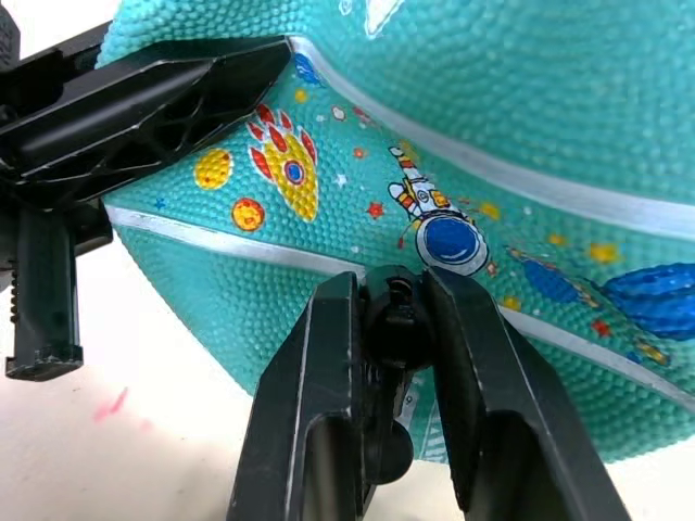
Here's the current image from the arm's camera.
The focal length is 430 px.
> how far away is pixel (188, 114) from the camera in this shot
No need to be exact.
Estimated at 100 mm.
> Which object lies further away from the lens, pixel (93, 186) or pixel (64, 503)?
My answer is pixel (64, 503).
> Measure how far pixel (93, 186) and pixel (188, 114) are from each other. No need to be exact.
32 mm
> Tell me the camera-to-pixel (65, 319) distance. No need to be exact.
110 mm, roughly.
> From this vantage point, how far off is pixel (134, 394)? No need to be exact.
I'd say 229 mm.
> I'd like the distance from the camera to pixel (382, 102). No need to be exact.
85 mm.
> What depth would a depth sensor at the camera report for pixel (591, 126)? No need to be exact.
Estimated at 63 mm.
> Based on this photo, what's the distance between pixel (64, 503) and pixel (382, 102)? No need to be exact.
That's roughly 255 mm.
